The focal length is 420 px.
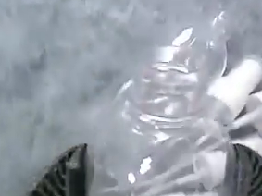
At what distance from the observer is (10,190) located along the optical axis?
0.230 metres

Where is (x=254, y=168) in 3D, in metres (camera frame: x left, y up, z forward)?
(-0.035, -0.020, 0.117)

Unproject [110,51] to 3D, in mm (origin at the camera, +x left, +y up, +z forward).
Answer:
(13, 29, 261)

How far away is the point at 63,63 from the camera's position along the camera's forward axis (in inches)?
10.10

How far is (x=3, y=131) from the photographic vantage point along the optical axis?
0.241 meters

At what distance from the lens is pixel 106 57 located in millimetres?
259

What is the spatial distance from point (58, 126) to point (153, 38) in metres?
0.081

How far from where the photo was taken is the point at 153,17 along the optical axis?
0.273 meters

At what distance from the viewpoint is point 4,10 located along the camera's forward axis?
26.6 cm

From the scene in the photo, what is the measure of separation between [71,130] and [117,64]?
0.050 meters

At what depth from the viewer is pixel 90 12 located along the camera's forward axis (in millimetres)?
270

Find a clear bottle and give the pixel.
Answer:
[152, 110]

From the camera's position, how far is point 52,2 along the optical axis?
10.64 inches

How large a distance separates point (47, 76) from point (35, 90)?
0.011 m
